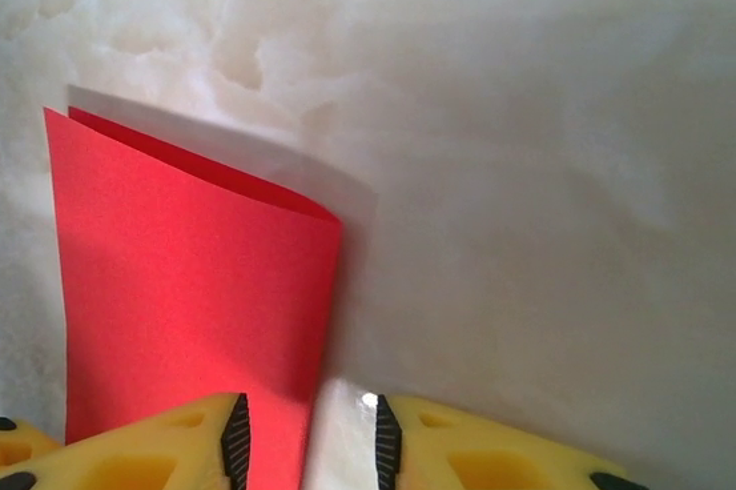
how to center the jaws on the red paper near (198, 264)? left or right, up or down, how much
left by 1.0 inches, then up by 0.5 inches

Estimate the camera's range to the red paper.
approx. 4.6 inches

